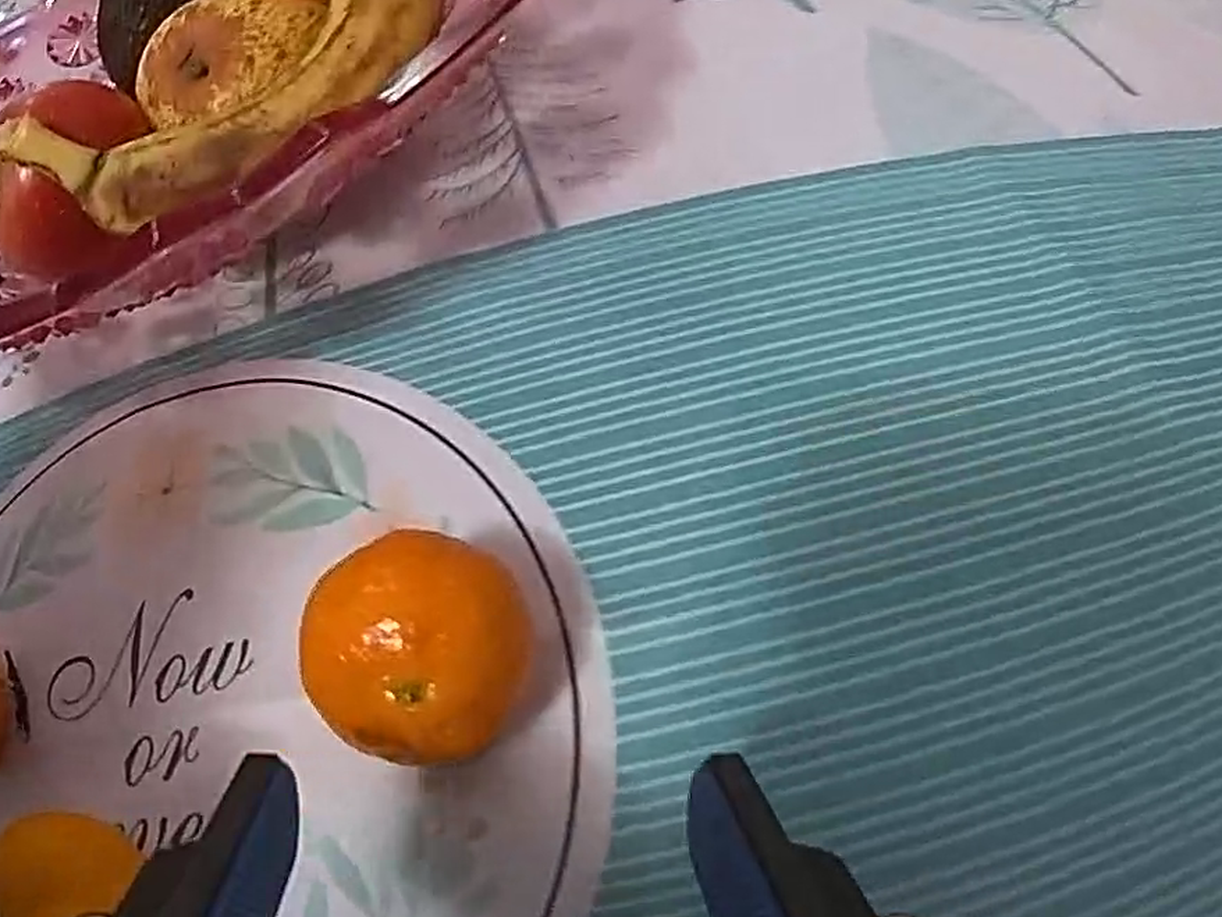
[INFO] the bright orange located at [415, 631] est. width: 3.8 centimetres.
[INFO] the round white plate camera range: 19.5 centimetres.
